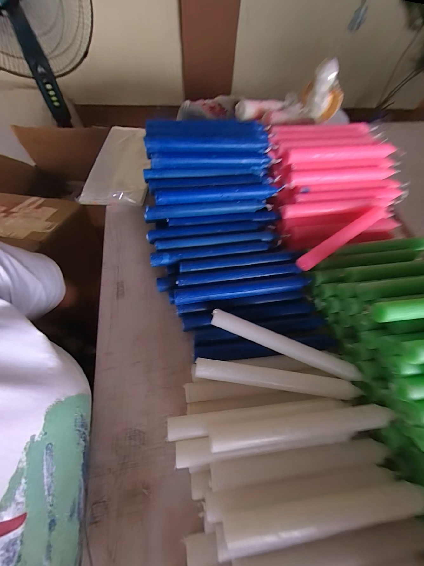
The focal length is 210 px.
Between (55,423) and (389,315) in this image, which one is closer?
(55,423)

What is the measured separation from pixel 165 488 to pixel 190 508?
1.33 inches

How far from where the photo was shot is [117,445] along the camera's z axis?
0.822ft

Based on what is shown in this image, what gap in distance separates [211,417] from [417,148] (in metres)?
0.898

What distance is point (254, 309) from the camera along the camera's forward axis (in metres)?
0.323

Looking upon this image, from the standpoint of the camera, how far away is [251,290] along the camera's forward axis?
0.312 meters

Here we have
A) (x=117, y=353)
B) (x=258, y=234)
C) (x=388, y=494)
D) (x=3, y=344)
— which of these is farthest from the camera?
(x=258, y=234)

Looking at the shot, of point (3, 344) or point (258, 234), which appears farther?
point (258, 234)

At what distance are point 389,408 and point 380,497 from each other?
8.3 cm

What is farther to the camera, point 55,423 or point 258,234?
point 258,234

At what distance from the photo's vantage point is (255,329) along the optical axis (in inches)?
11.34

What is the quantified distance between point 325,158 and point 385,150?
12.6 cm

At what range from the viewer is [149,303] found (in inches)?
13.06

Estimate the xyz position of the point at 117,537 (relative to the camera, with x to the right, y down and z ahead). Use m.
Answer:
(-0.097, 0.261, 0.218)

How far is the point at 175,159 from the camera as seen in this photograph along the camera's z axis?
355 mm

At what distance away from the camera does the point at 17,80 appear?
1.179 meters

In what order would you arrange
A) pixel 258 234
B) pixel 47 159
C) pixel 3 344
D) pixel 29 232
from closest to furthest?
1. pixel 3 344
2. pixel 258 234
3. pixel 29 232
4. pixel 47 159

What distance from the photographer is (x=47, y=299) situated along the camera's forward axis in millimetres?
298

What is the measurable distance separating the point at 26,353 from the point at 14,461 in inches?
3.15

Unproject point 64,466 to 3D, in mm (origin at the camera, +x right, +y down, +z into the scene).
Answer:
(-131, 163, 189)

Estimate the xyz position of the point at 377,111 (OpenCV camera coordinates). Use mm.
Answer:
(1190, -1238, 1531)

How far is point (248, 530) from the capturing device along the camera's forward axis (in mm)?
189

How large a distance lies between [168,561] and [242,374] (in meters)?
0.187
